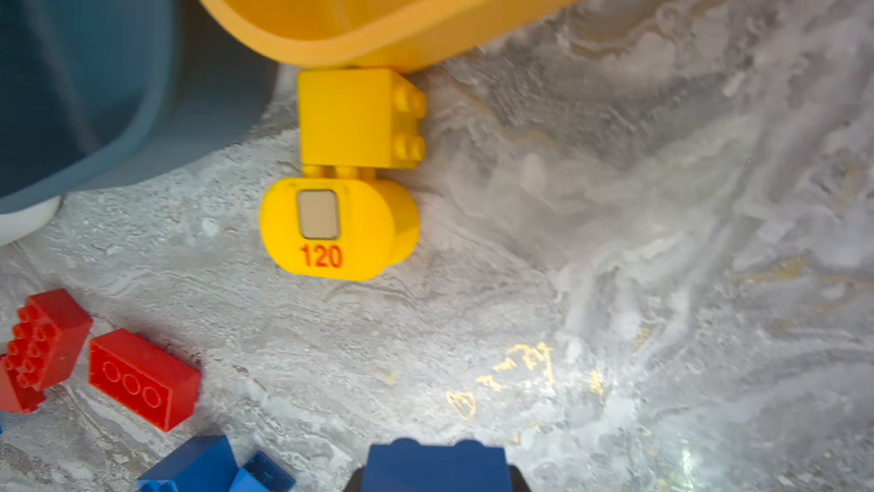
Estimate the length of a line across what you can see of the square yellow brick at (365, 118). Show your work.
True size: about 4.8 cm
Edge pixels: (299, 118), (420, 118)
Size in pixels = 420 - 299 = 121 px
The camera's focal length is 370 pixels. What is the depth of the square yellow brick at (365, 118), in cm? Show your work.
Depth = focal length * true size / size in pixels = 370 * 4.8 / 121 = 14.7 cm
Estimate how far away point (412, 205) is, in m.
0.167
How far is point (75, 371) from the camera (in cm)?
27.3
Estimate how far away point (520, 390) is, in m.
0.177
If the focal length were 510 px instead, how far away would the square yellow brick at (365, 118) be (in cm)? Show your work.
Depth = focal length * true size / size in pixels = 510 * 4.8 / 121 = 20.2 cm
